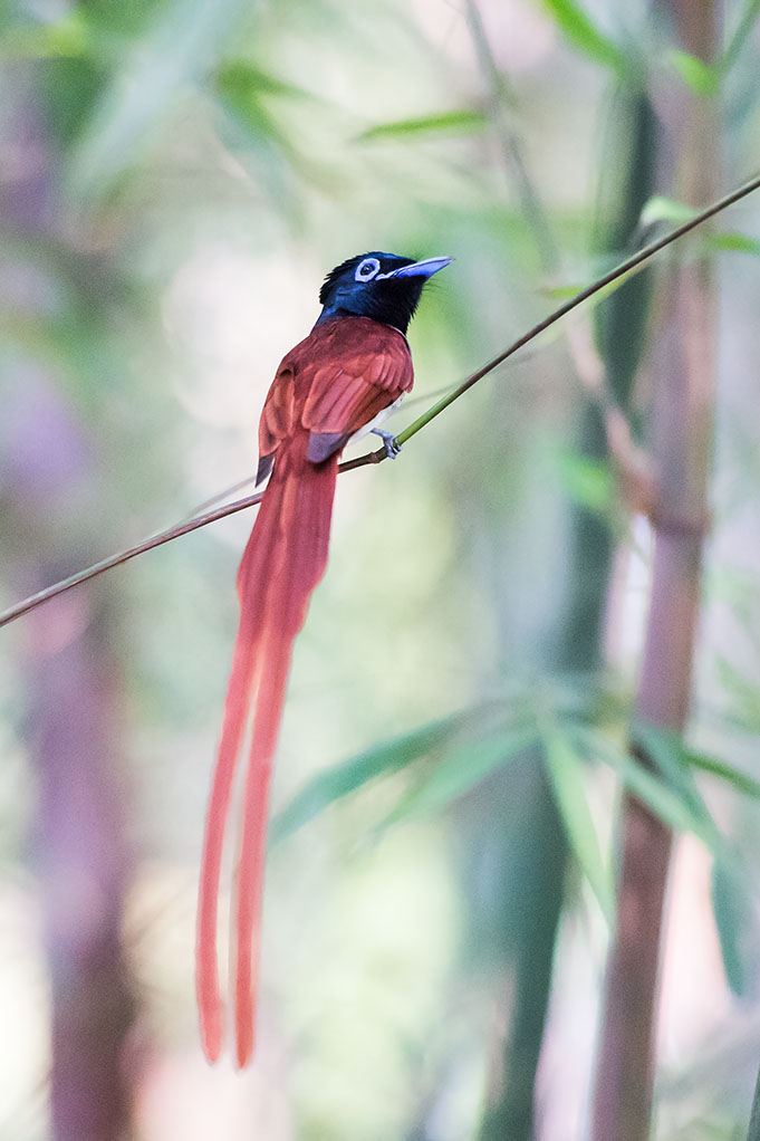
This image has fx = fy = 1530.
depth of the bird = 587 mm
camera-to-point x=306, y=535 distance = 597 mm
the bird located at x=288, y=576–point x=397, y=270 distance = 193 mm
point x=281, y=614 distance from lens = 581 mm
3D distance between point x=281, y=614 and point x=306, y=535 = 35 mm
